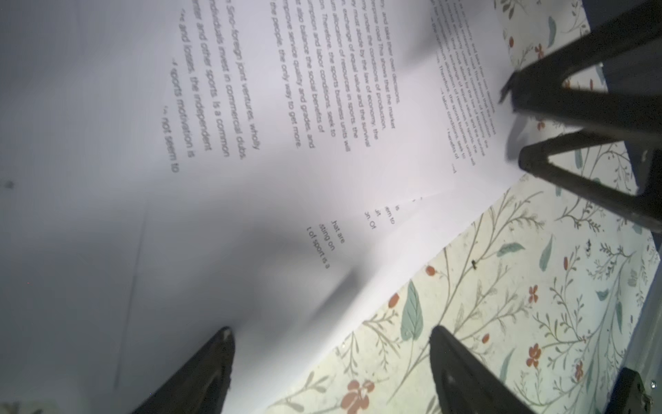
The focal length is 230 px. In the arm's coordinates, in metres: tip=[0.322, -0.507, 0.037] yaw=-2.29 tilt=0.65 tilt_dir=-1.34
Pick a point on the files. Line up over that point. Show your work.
Files: pixel (251, 179)
Spot straight below the gripper: (312, 321)
Error right in the image ≈ -0.028 m
Error up in the image ≈ 0.063 m
Image right, in the arm's axes = (cos(yaw), sin(yaw)) = (cos(-2.29), sin(-2.29)) = (-0.659, -0.752)
Image up, in the arm's axes = (-sin(yaw), cos(yaw)) = (0.752, -0.659)
Move = error right × image right + error up × image up = -0.028 × (-0.659, -0.752) + 0.063 × (0.752, -0.659) = (0.066, -0.020) m
Goal = tip + move = (0.322, -0.507) + (0.066, -0.020) = (0.388, -0.527) m
Distance to move = √(0.066² + (-0.020)²) = 0.069 m
Lined up to begin with (within 0.02 m)? 0.069 ≥ 0.02, so no
